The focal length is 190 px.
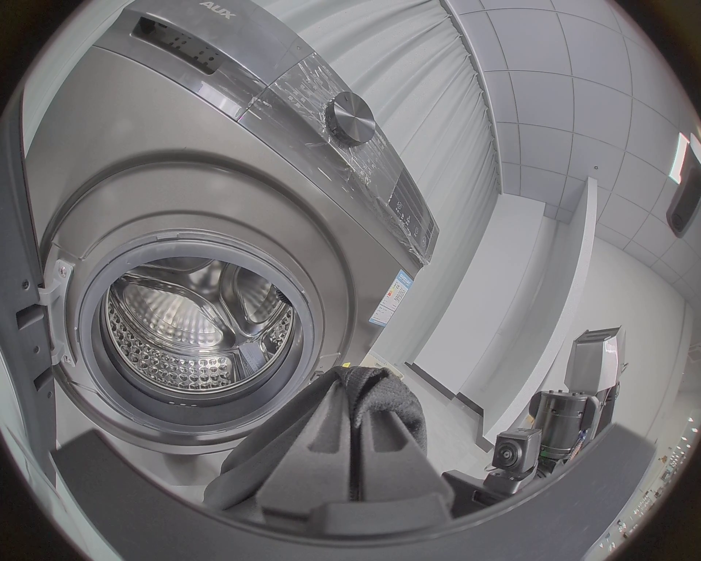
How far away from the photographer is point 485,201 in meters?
1.95

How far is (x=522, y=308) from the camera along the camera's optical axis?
184.5 cm

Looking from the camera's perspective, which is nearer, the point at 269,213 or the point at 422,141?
the point at 269,213

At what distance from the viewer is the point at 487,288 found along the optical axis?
2055 mm

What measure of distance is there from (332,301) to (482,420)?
2449 millimetres

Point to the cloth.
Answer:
(379,399)

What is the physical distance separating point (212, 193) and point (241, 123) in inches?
2.63

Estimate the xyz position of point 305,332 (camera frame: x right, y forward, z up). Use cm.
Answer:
(-6.4, 26.1, -7.5)

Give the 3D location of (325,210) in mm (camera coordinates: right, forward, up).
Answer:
(-27, 202, 77)

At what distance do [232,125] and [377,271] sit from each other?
258 millimetres

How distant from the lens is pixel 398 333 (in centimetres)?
170.7

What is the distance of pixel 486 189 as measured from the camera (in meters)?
1.87

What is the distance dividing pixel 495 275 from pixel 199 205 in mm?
2746

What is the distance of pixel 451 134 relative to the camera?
107.0 cm

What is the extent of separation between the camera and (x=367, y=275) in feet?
0.94

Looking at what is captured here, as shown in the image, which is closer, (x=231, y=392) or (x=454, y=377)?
(x=231, y=392)

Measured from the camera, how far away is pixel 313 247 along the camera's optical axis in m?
0.22

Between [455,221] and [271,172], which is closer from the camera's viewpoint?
[271,172]
